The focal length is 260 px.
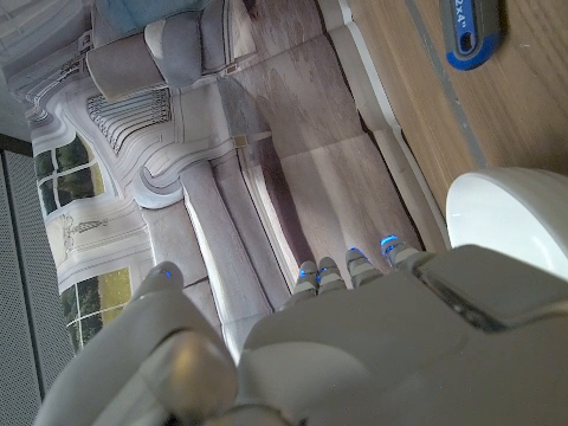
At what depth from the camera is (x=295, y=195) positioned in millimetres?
432

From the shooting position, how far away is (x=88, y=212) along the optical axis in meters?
0.649

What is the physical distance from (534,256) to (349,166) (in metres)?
0.323

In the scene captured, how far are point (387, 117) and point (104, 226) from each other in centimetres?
66.8

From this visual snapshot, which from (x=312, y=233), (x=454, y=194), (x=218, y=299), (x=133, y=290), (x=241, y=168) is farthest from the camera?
(x=133, y=290)

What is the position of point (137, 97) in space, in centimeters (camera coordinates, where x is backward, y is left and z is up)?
(-58.3, 31.9, 23.0)

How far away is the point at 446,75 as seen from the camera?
11.04 inches

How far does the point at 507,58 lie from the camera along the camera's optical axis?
0.650 feet

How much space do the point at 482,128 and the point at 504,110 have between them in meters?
0.037

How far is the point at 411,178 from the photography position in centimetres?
43.3

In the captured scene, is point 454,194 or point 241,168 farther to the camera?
point 241,168

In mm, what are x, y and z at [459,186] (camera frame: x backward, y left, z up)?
(-193, -129, 18)

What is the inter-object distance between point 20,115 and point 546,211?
1807mm

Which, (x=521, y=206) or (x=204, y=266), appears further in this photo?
(x=204, y=266)

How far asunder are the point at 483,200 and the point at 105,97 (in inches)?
27.87

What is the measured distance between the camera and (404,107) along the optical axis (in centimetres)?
42.4

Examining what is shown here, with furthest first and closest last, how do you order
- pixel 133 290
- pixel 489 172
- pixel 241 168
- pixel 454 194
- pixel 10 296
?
1. pixel 10 296
2. pixel 133 290
3. pixel 241 168
4. pixel 454 194
5. pixel 489 172

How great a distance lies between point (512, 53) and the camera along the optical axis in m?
0.192

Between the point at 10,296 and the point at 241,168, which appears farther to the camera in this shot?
the point at 10,296

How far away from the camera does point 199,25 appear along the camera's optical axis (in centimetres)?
58.1

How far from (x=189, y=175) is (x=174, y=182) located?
0.051 m

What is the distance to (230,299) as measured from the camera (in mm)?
498

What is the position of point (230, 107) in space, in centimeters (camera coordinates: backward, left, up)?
(-53.6, 10.8, 19.4)
